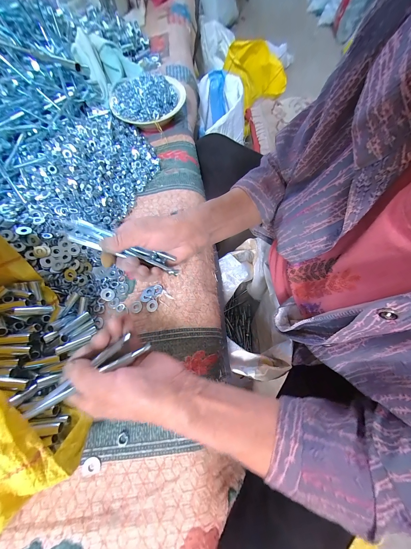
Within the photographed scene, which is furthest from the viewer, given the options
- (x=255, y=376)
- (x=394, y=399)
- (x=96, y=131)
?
(x=96, y=131)

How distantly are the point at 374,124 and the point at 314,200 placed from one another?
8.0 cm

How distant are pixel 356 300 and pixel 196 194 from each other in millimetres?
320

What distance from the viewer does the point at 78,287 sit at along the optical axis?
31.9cm

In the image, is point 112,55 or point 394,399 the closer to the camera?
point 394,399

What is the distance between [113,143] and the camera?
1.313 ft

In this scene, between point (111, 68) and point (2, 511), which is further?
point (111, 68)

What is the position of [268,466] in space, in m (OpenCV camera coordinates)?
(0.056, 0.172, 0.183)

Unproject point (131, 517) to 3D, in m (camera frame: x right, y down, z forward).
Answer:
(-0.078, 0.254, 0.213)

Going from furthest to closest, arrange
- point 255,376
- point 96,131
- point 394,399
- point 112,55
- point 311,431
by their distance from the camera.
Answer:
point 112,55
point 96,131
point 255,376
point 311,431
point 394,399

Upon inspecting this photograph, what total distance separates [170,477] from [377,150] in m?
0.367

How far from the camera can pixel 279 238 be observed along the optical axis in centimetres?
30.0

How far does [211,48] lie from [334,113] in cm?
123.3

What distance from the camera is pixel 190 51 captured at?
750mm

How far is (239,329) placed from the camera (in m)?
0.723

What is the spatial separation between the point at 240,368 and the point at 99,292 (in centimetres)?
28.4

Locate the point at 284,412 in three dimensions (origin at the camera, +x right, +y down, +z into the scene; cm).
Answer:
(8.2, 14.2, 20.9)

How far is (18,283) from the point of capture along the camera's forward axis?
0.977 ft

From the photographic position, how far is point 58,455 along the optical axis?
0.697 ft

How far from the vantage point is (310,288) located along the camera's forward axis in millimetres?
298

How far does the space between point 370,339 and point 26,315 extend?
41.2cm

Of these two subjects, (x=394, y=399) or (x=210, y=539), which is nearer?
(x=394, y=399)

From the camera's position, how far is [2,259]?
0.942ft
